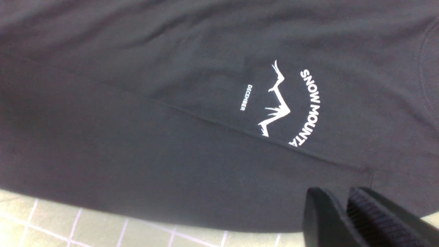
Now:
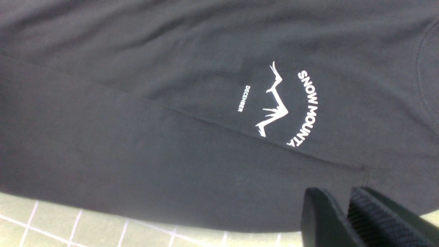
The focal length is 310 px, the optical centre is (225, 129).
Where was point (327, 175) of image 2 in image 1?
[329, 174]
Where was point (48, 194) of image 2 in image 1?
[49, 192]
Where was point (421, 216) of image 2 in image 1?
[421, 217]
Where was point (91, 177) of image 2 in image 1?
[92, 176]
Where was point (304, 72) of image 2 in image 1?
[306, 71]
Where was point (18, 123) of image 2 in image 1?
[19, 121]
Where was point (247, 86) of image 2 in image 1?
[249, 85]
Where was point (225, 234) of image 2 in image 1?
[225, 233]
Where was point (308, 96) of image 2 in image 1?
[310, 95]
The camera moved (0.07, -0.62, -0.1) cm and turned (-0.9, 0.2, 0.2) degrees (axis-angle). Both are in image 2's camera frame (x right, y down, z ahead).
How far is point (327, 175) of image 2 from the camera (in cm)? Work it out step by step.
In image 1: (329, 174)
Lens distortion: small
Corrected for the turn = (329, 174) rotated by (0.9, -0.2, -0.2) degrees = (328, 169)
Parallax in y = 169 - 175 = -6 px, too small to triangulate
Depth by eye ≈ 30.4 cm
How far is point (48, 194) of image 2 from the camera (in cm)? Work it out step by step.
In image 1: (49, 192)
Lens distortion: small
Corrected for the turn = (49, 192) rotated by (0.9, -0.2, -0.2) degrees = (48, 188)
Parallax in y = 188 - 194 = -6 px, too small to triangulate
Depth by eye ≈ 32.3 cm
